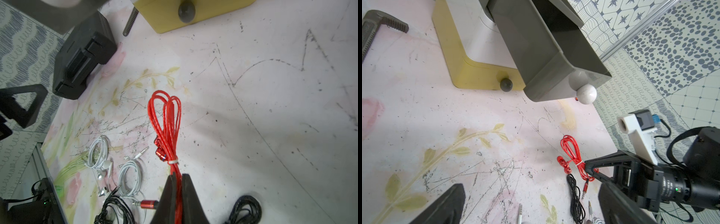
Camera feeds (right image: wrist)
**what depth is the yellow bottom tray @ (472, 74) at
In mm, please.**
Roughly 254 mm.

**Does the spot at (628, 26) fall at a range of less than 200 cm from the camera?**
Yes.

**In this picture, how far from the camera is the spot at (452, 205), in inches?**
Roughly 3.1 in.

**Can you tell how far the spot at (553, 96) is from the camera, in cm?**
Roughly 18.3 cm.

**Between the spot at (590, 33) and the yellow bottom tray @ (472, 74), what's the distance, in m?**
Roughly 0.624 m.

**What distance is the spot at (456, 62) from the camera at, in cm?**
Roughly 25.0 cm.

